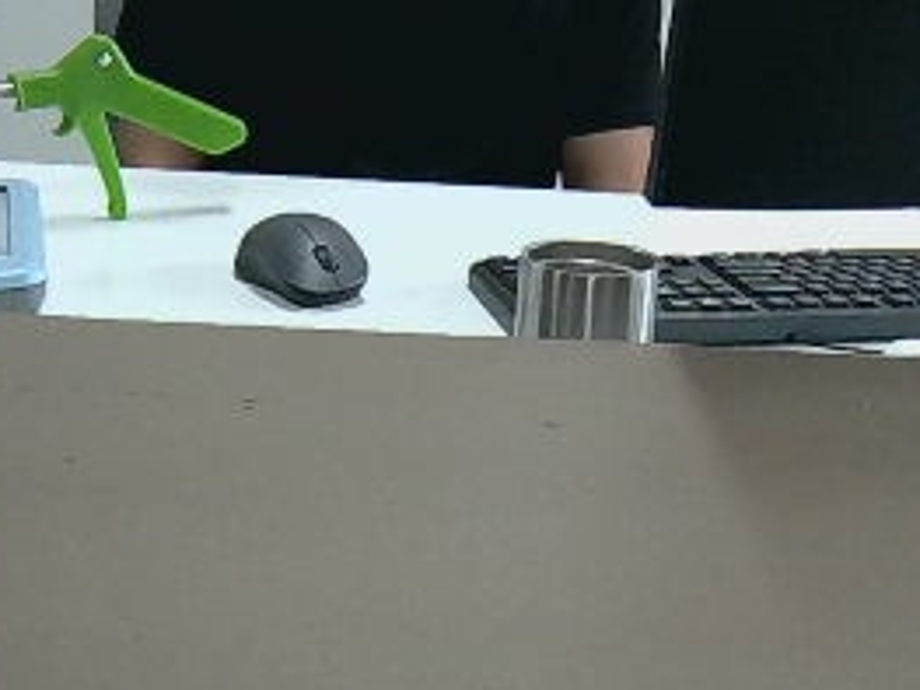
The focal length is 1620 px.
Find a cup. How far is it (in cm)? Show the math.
Pixel: (585, 288)
Edge pixels: (520, 287), (656, 292)
Span in pixels = √((656 - 520)² + (292 - 287)²) = 136 px
True span ≈ 5.5 cm
Distance = focal length × true span / span in pixels = 1620 × 5.5 / 136 = 65.5 cm
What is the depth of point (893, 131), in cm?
69.4
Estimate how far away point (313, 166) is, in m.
1.436
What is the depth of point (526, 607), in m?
0.424
